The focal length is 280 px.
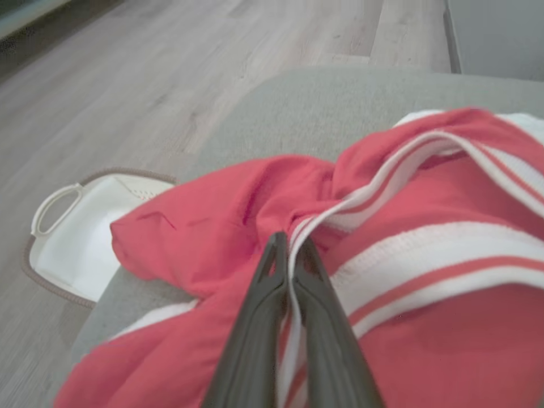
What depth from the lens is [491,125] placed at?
0.120 meters

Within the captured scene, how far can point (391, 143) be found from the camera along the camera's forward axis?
0.404 feet

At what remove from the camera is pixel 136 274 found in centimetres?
16.9

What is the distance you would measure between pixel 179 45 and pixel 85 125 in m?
0.530

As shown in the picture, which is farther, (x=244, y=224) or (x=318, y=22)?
(x=318, y=22)

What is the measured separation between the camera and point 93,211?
0.547 meters

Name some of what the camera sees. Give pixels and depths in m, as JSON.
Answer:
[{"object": "white basket", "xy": [74, 237], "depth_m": 0.513}, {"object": "wooden floor", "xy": [97, 96], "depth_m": 1.028}]

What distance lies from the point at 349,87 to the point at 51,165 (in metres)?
0.924

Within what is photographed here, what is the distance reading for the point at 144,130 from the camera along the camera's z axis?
0.869m

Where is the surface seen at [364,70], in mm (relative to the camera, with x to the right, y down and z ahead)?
(86, -125, 256)

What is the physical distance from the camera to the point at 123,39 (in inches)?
51.07

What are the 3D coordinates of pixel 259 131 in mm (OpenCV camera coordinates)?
(-9, -58, 227)

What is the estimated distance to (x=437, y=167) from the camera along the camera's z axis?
116mm

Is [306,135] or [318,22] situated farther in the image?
[318,22]

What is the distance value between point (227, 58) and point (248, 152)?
1.012m

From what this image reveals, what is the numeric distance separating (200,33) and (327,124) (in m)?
1.270

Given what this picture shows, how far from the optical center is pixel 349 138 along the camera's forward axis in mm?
196

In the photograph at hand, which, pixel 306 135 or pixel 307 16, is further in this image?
pixel 307 16
